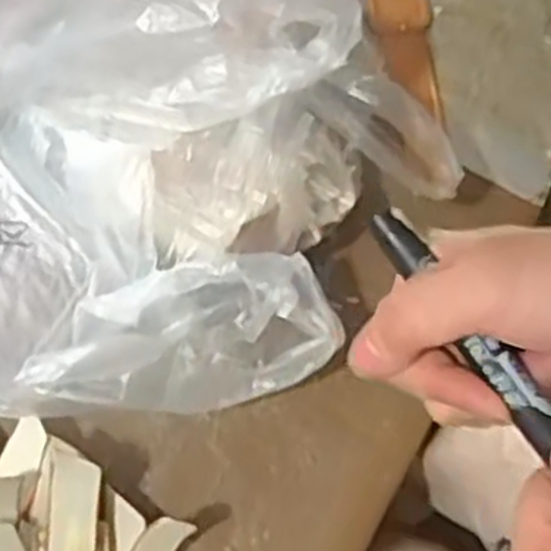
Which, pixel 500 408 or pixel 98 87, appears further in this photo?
pixel 98 87

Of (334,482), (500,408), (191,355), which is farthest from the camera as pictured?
(334,482)

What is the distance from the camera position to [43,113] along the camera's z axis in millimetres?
628

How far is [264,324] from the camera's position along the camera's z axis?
1.957ft

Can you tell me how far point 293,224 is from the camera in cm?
59.9

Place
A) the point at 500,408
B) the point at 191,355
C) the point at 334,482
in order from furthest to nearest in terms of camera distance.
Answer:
the point at 334,482 > the point at 191,355 > the point at 500,408

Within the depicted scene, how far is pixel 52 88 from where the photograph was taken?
0.616 meters

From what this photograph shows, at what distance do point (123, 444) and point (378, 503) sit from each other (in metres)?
0.171

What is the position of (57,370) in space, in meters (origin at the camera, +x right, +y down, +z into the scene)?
(-0.139, 0.060, 0.586)

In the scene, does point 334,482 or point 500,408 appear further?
point 334,482

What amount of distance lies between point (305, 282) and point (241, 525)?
16.7cm

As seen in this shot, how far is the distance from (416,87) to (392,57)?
0.029 meters

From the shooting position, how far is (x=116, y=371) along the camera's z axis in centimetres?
57.2

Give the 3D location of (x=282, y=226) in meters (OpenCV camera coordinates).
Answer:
(0.004, -0.032, 0.597)

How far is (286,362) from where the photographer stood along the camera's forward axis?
59.9 cm

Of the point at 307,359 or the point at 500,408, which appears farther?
the point at 307,359

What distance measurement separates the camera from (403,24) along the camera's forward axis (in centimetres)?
72.2

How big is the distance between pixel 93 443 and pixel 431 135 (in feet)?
0.996

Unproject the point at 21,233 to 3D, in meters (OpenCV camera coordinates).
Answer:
(-0.181, -0.029, 0.647)

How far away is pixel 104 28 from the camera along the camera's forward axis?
57.8 cm

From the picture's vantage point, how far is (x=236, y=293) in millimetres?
599

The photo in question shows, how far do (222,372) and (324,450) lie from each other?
10.1cm

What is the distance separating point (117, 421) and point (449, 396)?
0.335 meters
